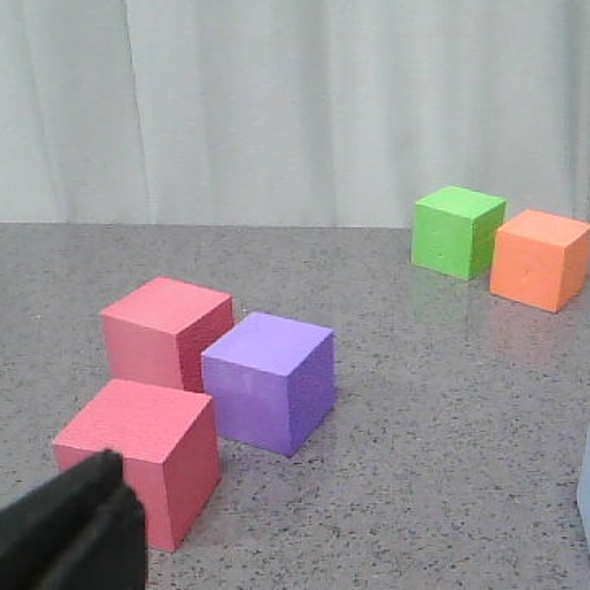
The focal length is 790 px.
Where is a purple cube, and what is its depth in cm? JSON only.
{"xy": [268, 373], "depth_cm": 45.8}
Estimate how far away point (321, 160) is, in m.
0.76
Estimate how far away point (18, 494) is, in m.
0.45
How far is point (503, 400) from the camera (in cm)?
54.2
